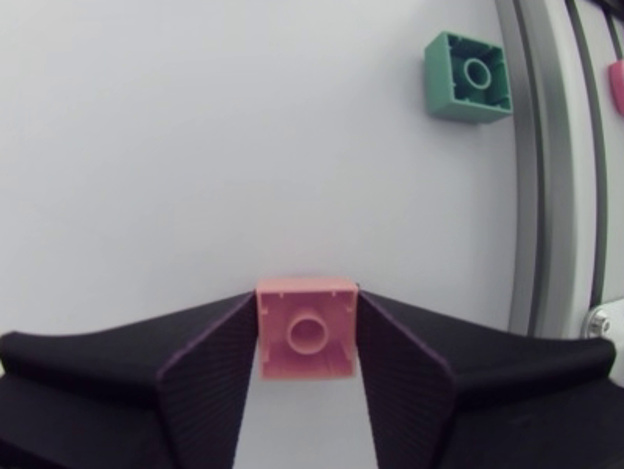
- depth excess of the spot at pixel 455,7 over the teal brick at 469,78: 20 mm
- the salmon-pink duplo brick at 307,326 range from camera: 106 mm
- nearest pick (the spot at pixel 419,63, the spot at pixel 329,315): The spot at pixel 329,315
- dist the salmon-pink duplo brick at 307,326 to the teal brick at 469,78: 110 mm
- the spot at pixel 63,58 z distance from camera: 113 mm
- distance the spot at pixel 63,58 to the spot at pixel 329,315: 153 mm
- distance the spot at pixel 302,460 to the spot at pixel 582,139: 184 mm
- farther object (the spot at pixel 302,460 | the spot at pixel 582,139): The spot at pixel 302,460
